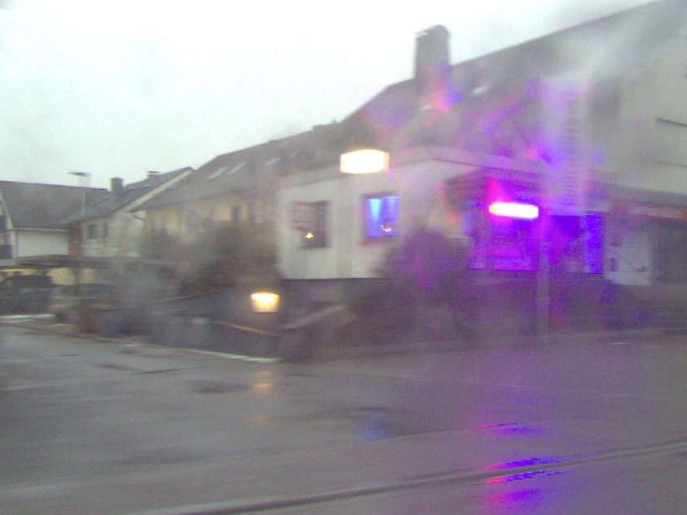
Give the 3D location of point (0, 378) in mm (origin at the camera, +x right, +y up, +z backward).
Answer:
(-4699, -1581, -10820)

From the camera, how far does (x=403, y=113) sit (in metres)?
32.9

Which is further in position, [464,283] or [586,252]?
[586,252]

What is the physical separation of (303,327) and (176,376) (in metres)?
3.89

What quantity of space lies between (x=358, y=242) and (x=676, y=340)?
843 centimetres

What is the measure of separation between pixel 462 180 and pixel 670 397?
10.6 m

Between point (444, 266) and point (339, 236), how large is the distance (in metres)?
5.78

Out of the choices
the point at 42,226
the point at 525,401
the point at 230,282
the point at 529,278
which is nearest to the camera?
the point at 525,401

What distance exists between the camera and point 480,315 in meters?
18.3

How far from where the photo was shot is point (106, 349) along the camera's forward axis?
1543 centimetres

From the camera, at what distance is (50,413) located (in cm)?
840

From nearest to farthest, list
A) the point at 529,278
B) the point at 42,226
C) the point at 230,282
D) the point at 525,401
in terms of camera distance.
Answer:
1. the point at 525,401
2. the point at 529,278
3. the point at 230,282
4. the point at 42,226

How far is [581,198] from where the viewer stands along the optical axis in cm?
1808

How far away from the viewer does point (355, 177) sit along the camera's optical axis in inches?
897

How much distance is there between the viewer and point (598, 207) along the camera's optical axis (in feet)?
81.1

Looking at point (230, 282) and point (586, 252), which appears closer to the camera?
point (230, 282)

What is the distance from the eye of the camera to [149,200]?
53380 mm

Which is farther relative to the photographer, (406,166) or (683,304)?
(683,304)

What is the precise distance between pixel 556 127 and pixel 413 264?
453 cm

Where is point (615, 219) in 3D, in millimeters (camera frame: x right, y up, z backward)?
(8218, 1105, -25018)

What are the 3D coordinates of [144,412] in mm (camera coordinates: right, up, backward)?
(-2149, -1605, -8573)

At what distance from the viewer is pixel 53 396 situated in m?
9.42

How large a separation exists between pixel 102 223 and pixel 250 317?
5489mm
